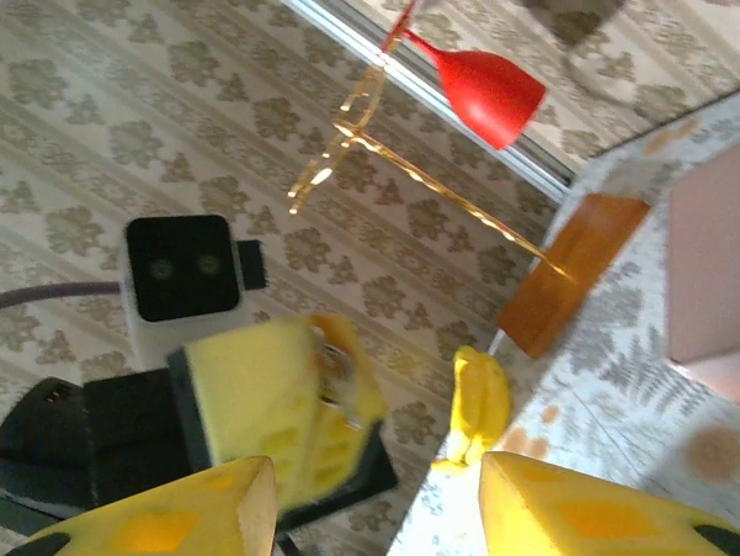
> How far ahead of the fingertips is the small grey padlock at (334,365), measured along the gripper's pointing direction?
3.2 centimetres
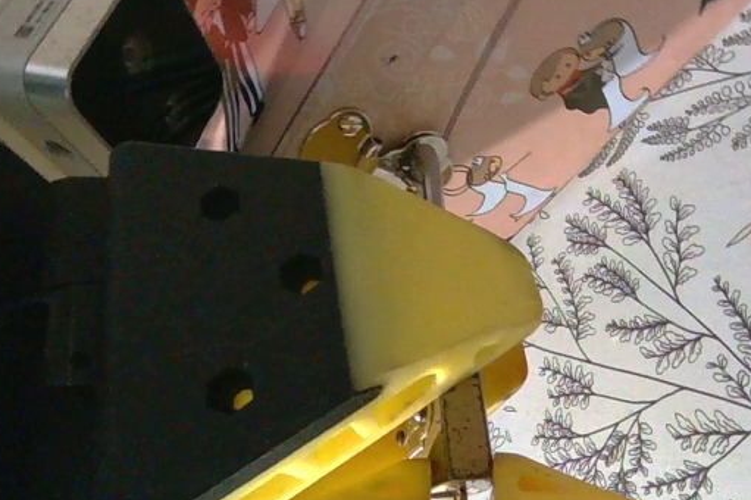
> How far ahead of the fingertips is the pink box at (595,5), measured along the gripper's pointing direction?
7.4 centimetres
